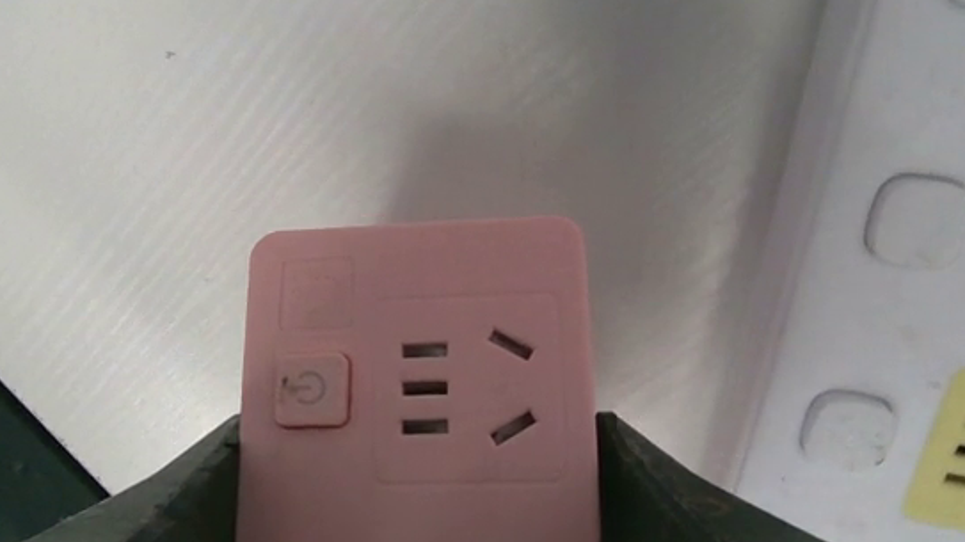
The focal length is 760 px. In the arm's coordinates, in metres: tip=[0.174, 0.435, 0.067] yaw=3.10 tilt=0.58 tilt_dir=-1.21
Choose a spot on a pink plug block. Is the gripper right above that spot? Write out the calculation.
Pink plug block: pixel (418, 471)
Going straight down, the gripper lands at: (422, 427)
Offset right in the picture ≈ 0.008 m
Offset up in the picture ≈ 0.007 m (measured parallel to the ground, though from here the point appears below the landing spot)
Picture right, in the arm's axes = (cos(yaw), sin(yaw)) = (cos(3.10), sin(3.10)) = (-0.999, 0.042)
Picture up, in the arm's axes = (-sin(yaw), cos(yaw)) = (-0.042, -0.999)
Move = offset right × picture right + offset up × picture up = 0.008 × (-0.999, 0.042) + 0.007 × (-0.042, -0.999) = (-0.008, -0.007) m
New position = tip + move = (0.174, 0.435) + (-0.008, -0.007) = (0.166, 0.428) m
Length of the move = √((-0.008)² + (-0.007)²) = 0.011 m
Lined up (within 0.02 m)? 0.011 < 0.02, so yes
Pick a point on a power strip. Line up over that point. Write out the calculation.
Power strip: pixel (962, 445)
Going straight down, the gripper lands at: (422, 427)
Offset right in the picture ≈ 0.101 m
Offset up in the picture ≈ 0.000 m
Picture right, in the arm's axes = (cos(yaw), sin(yaw)) = (cos(3.10), sin(3.10)) = (-0.999, 0.042)
Picture up, in the arm's axes = (-sin(yaw), cos(yaw)) = (-0.042, -0.999)
Move = offset right × picture right + offset up × picture up = 0.101 × (-0.999, 0.042) + 0.000 × (-0.042, -0.999) = (-0.101, 0.004) m
New position = tip + move = (0.174, 0.435) + (-0.101, 0.004) = (0.073, 0.439) m
Length of the move = √((-0.101)² + 0.004²) = 0.101 m
Lined up before the move (within 0.02 m)? 0.101 ≥ 0.02, so no
